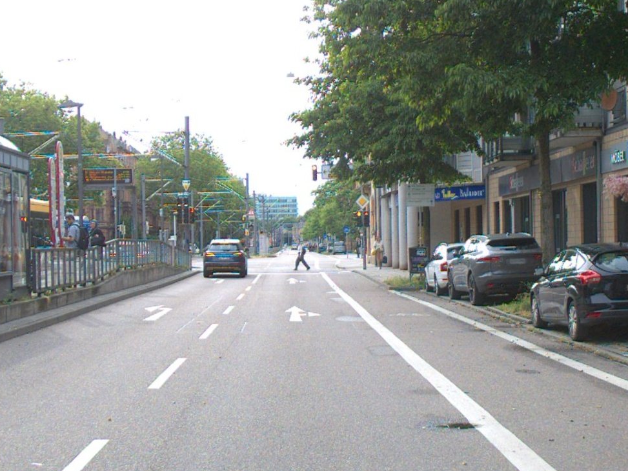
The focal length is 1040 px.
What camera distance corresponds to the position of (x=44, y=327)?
61.4 ft

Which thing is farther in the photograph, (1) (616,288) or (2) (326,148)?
(2) (326,148)

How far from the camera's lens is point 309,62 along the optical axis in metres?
37.6

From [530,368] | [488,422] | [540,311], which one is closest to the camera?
[488,422]

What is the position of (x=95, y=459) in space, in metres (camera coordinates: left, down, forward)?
(1.49, 1.46, 7.13)

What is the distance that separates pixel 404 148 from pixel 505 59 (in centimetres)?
1188

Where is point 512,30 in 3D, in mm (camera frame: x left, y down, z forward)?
(-4177, -4113, 21939)

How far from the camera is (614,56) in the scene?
21510 mm

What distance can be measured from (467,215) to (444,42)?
111ft

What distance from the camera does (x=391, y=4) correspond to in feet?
67.9

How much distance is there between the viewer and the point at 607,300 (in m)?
15.7

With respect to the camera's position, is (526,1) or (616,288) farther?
(526,1)

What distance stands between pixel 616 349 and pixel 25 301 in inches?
426

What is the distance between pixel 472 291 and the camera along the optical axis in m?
25.9

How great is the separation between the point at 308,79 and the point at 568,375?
88.6ft

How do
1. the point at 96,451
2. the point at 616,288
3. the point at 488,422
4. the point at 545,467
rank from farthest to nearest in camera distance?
the point at 616,288 > the point at 488,422 > the point at 96,451 > the point at 545,467

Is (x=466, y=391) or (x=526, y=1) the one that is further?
(x=526, y=1)

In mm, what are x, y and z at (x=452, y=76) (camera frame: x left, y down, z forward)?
(-2782, -3043, 20942)

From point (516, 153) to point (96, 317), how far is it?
2234 centimetres

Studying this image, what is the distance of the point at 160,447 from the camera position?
7.61 metres

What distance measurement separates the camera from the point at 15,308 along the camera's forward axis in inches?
742

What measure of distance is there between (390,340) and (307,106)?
812 inches

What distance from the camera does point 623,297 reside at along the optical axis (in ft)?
51.8
